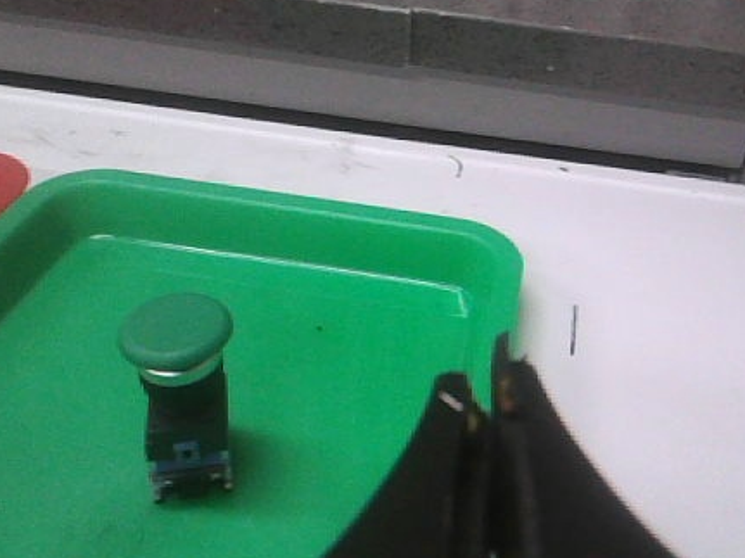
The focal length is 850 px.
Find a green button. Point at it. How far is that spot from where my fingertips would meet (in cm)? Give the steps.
Where the fingertips would meet: at (493, 436), depth ≈ 11.7 cm
Green button: at (175, 330), depth ≈ 30.3 cm
Forward = object depth − fingertip depth = 30.3 − 11.7 = 18.6 cm
Right of the fingertips ≈ -10.8 cm
Down from the fingertips ≈ 1.3 cm
Straight-line distance = √(forward² + right² + down²) = √(18.6² + (-10.8)² + 1.3²) = 21.5 cm
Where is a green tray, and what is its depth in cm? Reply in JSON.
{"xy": [356, 301], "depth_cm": 43.4}
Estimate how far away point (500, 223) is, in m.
0.51
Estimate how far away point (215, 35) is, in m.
0.55
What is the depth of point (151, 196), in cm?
45.5
